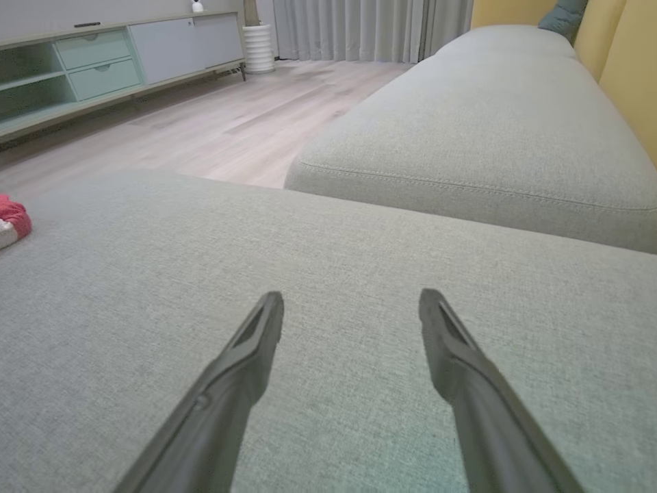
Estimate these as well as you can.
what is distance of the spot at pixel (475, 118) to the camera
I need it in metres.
Depth: 0.556 metres.
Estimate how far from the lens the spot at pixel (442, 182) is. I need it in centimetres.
46.5 centimetres, roughly.
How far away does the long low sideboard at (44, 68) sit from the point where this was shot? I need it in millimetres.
1842 millimetres or so.
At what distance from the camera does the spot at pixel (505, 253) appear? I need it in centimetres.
It's roughly 25.2 centimetres from the lens.
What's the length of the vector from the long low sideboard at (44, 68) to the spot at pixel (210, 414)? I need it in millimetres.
They're about 2489 millimetres apart.
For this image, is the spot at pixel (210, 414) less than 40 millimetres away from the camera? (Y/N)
N.
